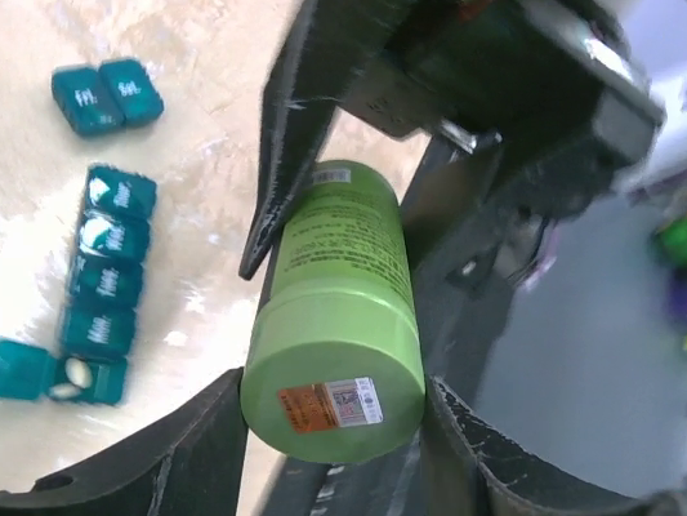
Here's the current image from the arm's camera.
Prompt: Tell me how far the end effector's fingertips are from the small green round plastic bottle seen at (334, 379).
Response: 1.0 inches from the fingertips.

